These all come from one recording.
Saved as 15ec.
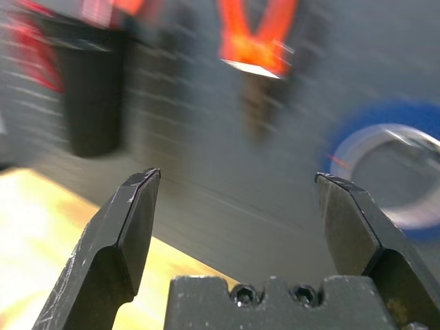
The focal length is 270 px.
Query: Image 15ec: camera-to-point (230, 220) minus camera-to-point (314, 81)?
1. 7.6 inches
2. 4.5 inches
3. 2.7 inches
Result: 2
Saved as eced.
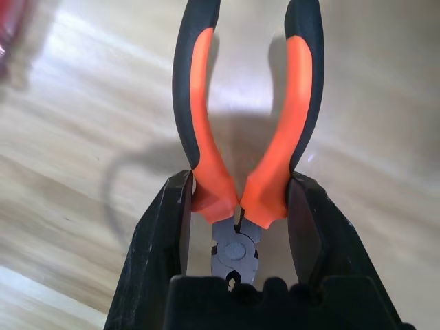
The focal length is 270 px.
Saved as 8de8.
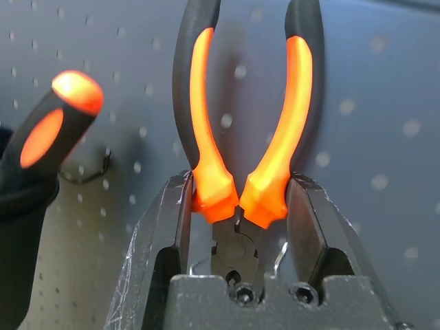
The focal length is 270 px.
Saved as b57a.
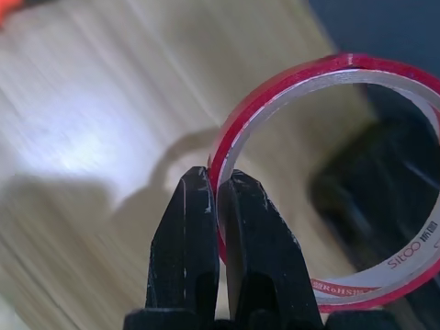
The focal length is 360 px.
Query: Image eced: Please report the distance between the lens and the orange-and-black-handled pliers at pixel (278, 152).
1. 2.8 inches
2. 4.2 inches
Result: 2
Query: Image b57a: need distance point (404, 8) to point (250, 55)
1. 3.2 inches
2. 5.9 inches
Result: 1
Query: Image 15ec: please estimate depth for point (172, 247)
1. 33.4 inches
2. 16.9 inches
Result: 2
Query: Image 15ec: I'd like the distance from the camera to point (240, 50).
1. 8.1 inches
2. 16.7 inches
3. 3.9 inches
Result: 1
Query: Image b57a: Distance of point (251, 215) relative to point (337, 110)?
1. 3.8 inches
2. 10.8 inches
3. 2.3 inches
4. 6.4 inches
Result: 4
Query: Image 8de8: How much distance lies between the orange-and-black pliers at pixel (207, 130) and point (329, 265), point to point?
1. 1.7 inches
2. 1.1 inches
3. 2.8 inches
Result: 3
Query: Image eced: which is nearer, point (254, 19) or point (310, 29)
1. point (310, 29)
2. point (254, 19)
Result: 1
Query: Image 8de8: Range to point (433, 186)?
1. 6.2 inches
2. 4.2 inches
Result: 2
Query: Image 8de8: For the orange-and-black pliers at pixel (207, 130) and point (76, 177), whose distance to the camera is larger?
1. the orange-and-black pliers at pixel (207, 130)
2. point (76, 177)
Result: 2
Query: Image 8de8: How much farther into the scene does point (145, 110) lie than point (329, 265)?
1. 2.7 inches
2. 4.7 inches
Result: 1
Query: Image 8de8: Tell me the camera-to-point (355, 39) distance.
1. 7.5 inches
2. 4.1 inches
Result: 2
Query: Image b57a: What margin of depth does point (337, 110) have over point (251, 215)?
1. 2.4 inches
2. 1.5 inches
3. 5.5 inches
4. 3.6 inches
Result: 3
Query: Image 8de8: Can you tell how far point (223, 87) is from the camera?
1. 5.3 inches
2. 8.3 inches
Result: 1
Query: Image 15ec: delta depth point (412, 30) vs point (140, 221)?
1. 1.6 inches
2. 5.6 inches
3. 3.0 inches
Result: 3
